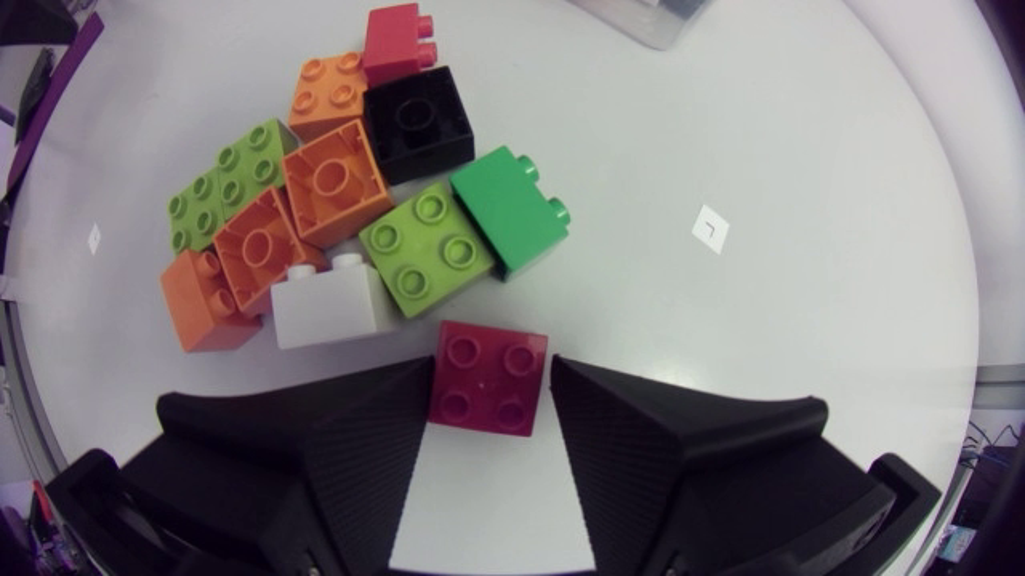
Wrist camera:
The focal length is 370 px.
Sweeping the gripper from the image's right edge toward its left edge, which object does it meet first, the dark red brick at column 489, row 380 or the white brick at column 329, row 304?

The dark red brick

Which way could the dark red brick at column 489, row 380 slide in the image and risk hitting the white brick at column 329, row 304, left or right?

Left

